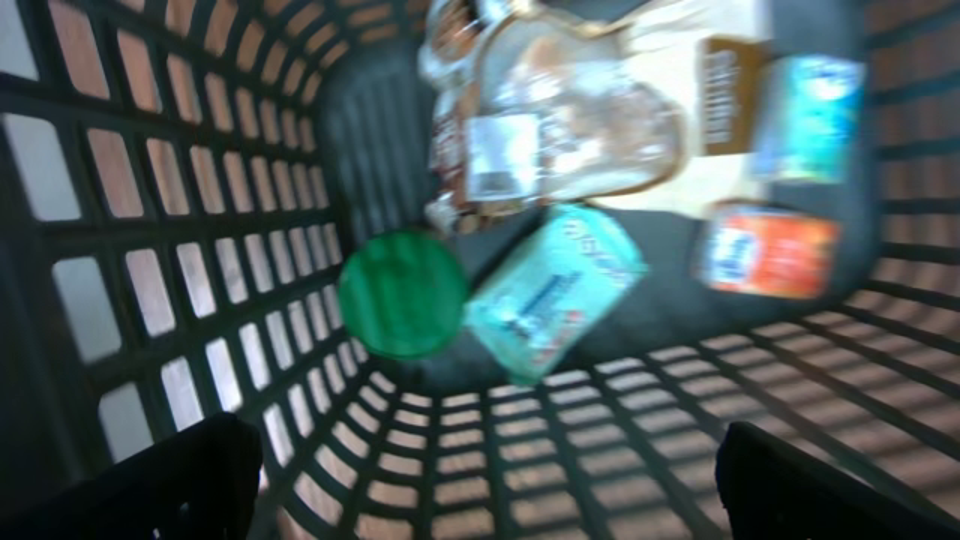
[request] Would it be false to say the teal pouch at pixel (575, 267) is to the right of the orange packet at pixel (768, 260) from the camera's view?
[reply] yes
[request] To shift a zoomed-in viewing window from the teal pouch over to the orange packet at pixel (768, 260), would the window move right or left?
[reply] right
